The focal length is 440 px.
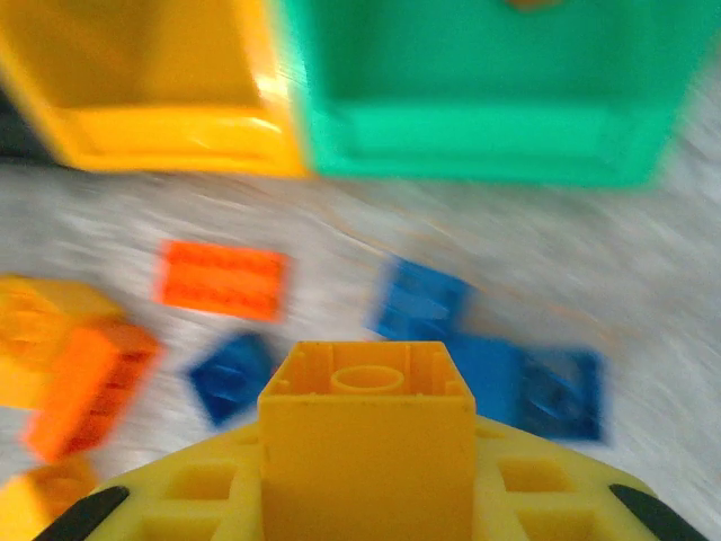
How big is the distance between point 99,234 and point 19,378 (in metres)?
0.079

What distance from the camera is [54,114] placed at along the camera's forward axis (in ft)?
0.593

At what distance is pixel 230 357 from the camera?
0.617ft

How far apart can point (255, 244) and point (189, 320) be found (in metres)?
0.051

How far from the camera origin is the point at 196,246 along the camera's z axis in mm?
208

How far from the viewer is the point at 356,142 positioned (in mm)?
158

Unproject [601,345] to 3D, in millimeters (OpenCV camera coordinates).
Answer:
(93, 29, 170)

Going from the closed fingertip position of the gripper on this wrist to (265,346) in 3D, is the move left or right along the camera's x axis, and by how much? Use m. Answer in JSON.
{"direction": "left", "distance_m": 0.045}

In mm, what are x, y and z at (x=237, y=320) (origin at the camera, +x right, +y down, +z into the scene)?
(-60, 24, 211)

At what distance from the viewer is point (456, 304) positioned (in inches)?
6.59

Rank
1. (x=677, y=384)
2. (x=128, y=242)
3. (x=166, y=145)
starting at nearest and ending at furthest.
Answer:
1. (x=677, y=384)
2. (x=166, y=145)
3. (x=128, y=242)

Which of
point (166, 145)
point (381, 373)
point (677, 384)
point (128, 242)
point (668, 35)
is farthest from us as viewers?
point (128, 242)

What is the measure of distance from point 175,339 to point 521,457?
0.627 feet

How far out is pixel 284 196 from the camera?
209 mm

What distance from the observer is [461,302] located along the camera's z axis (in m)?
0.167

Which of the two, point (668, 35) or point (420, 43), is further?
point (420, 43)

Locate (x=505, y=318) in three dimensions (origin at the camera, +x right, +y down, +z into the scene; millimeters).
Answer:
(59, 19, 180)

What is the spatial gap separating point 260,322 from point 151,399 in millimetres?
72

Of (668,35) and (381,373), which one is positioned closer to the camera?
(381,373)

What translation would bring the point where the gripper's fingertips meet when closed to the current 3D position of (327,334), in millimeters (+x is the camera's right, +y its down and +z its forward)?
(-17, -7, 106)

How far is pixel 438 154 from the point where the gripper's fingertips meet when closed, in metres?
0.102

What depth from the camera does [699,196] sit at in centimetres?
16.5

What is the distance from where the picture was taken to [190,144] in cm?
18.0

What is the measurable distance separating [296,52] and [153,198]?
13.0 centimetres

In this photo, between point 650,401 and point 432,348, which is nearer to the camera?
point 432,348

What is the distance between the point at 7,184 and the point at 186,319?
0.146 meters

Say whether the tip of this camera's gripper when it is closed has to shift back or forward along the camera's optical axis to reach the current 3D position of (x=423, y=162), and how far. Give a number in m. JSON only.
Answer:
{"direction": "forward", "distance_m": 0.065}
